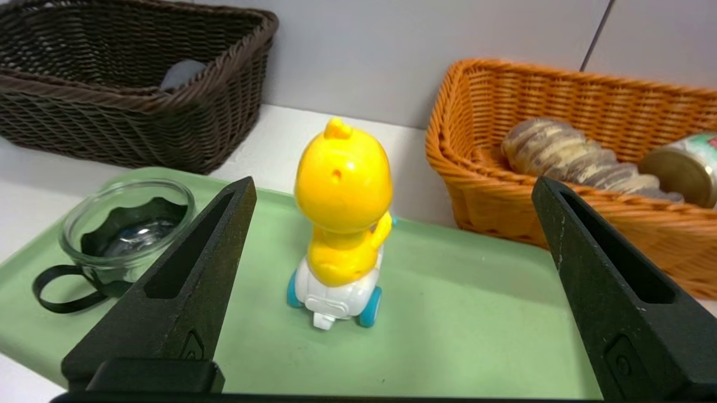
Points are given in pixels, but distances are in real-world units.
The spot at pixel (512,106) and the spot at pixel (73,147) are 431mm apart.
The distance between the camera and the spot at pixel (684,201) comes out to 268mm.
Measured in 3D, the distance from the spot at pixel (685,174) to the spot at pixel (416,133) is 243mm.
